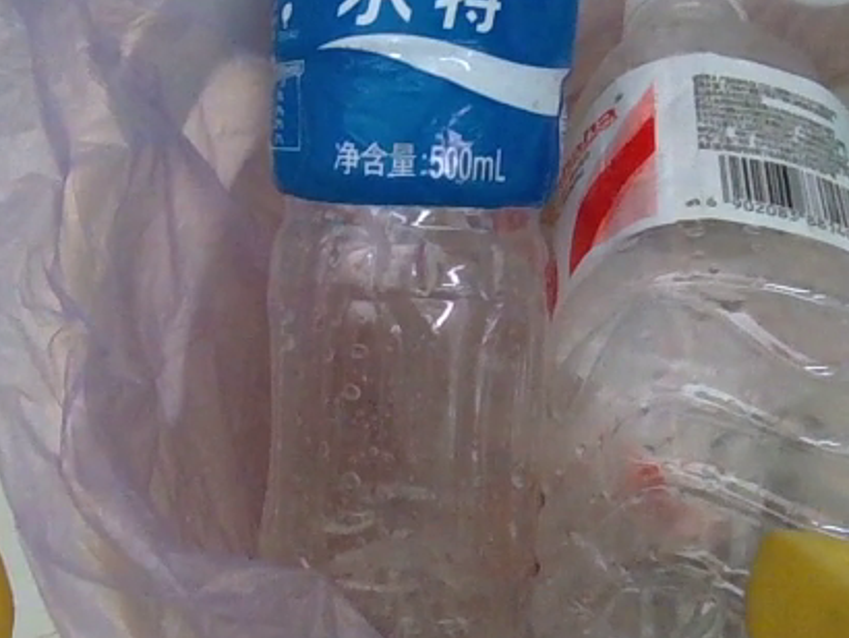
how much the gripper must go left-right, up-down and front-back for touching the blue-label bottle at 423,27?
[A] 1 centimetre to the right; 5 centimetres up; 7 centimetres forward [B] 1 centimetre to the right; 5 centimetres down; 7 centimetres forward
[A]
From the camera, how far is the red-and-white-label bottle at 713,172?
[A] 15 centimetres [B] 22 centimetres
[A]
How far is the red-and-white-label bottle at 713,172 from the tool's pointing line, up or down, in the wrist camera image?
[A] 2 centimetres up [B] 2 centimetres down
[A]
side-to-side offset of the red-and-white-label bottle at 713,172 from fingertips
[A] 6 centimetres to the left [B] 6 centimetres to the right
[B]
